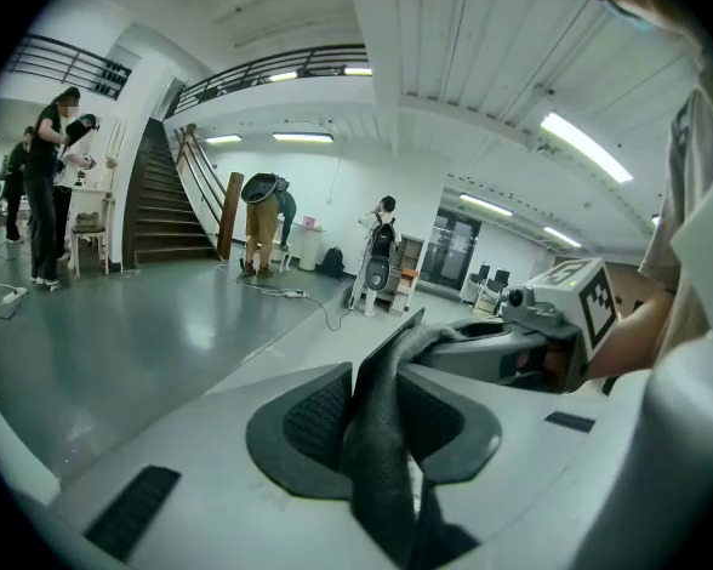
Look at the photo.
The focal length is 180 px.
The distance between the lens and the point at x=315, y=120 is 2.39 m.
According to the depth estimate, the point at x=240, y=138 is 2.76 m from the camera.
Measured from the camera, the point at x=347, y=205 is 3.12 m away.
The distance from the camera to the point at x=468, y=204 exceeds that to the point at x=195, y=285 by 2.61 m.
